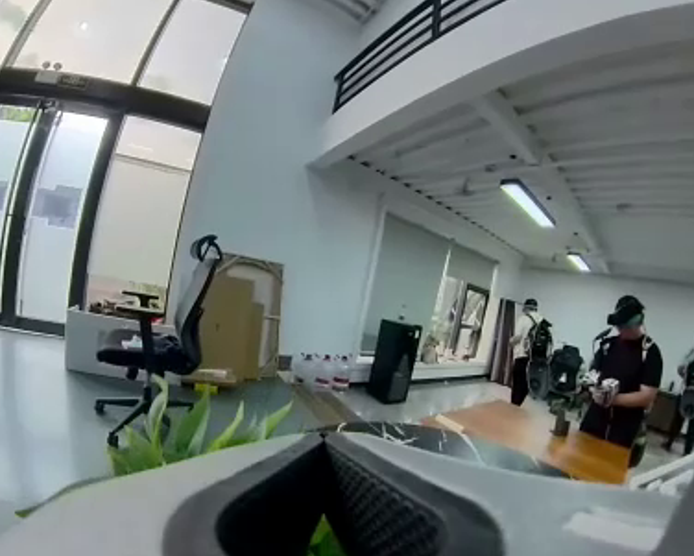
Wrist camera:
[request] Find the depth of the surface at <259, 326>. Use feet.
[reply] 8.8 feet.
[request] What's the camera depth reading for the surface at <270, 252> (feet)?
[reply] 9.5 feet.
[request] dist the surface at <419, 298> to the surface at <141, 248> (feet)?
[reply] 12.5 feet.
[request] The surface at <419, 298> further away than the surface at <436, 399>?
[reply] Yes.
